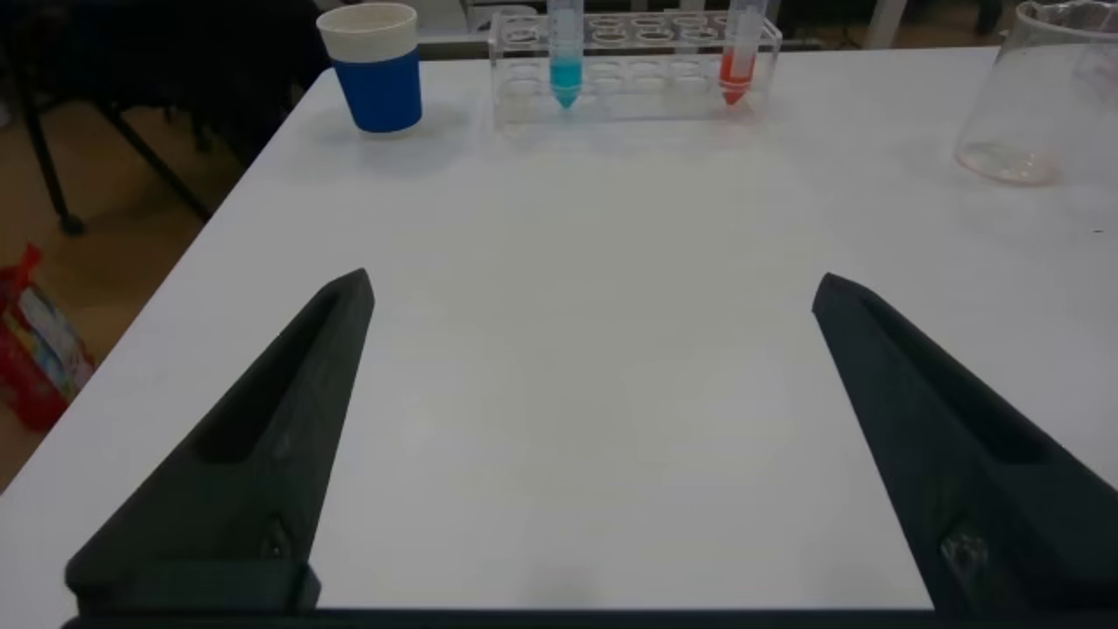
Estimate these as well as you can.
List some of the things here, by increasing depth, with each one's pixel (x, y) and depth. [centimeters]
- clear glass beaker: [1047, 110], 37.2 cm
- blue and white paper cup: [372, 48], 42.6 cm
- tube with red liquid: [736, 30], 45.1 cm
- tube with blue liquid: [559, 84], 47.7 cm
- clear test tube rack: [648, 65], 51.5 cm

